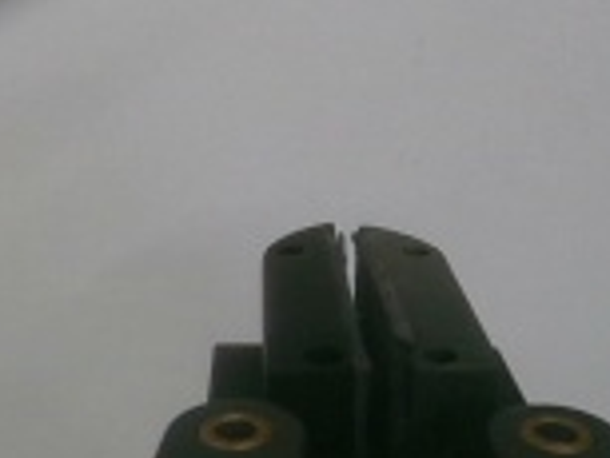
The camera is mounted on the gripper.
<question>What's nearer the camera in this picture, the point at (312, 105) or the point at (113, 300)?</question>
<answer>the point at (113, 300)</answer>
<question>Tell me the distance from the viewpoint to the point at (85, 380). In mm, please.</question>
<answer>145 millimetres</answer>
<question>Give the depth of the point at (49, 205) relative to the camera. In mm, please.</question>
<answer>162 millimetres</answer>
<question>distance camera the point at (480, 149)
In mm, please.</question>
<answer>186 millimetres</answer>
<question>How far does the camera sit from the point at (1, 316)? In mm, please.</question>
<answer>149 millimetres</answer>
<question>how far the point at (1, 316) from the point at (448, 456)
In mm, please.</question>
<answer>95 millimetres</answer>
